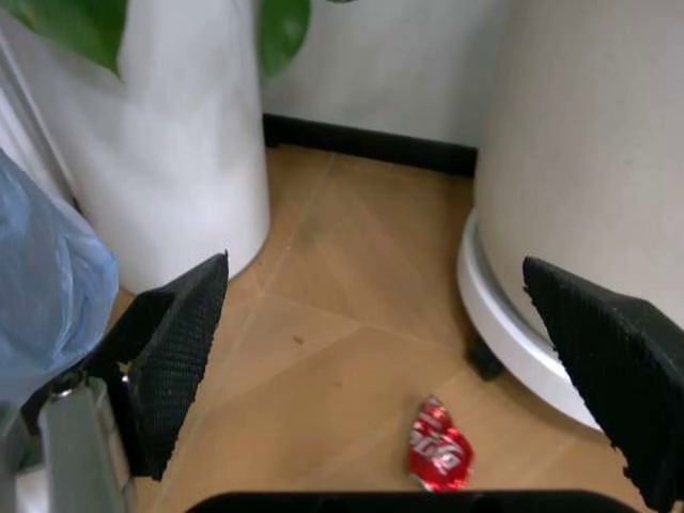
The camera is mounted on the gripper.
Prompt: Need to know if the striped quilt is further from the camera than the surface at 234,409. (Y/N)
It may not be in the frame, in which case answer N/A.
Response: N/A

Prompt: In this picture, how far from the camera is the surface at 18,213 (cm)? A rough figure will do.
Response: 27cm from the camera.

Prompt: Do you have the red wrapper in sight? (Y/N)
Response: Y

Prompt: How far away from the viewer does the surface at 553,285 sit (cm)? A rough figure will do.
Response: 10cm from the camera.

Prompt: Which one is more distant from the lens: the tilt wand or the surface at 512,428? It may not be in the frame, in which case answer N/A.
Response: N/A

